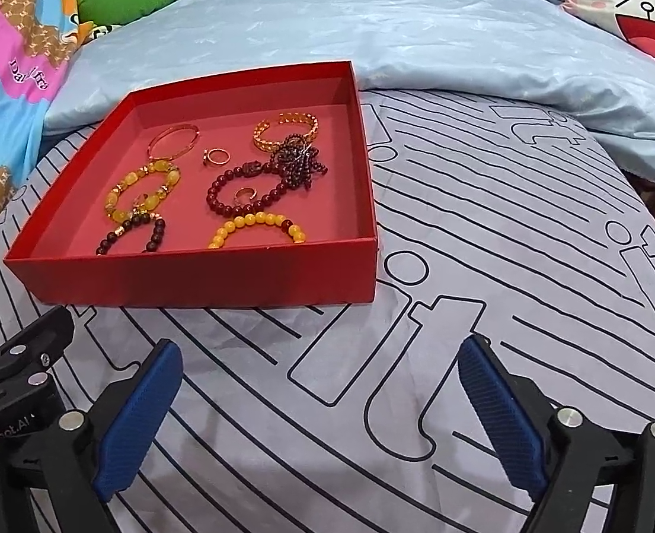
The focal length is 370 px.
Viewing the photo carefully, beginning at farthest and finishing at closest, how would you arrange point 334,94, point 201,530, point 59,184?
point 334,94 → point 59,184 → point 201,530

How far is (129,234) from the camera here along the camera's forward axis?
0.25 metres

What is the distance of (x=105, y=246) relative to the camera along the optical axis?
0.778 ft

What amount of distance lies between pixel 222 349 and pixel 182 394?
33 millimetres

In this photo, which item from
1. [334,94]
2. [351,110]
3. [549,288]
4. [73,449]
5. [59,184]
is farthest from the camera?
[334,94]

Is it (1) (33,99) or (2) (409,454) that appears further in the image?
(1) (33,99)

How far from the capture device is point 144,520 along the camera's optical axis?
13.0cm

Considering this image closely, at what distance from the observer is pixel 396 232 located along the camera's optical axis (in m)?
0.23

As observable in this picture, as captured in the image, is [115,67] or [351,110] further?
[115,67]

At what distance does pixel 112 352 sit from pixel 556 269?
278mm

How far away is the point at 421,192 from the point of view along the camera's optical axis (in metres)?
0.26

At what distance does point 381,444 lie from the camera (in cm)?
15.4

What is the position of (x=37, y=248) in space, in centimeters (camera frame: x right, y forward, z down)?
(-21.3, 20.8, -1.0)

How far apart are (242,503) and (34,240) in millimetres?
224

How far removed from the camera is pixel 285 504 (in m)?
0.14

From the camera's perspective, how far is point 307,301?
196 millimetres

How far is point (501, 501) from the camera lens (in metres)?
0.13

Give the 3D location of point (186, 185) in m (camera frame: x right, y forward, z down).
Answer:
(-0.116, 0.281, -0.065)

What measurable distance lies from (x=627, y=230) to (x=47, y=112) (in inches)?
26.37

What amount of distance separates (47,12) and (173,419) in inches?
32.53

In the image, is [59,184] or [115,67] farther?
[115,67]

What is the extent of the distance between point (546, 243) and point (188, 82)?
354 mm

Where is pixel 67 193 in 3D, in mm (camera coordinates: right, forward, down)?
(-213, 242, -56)
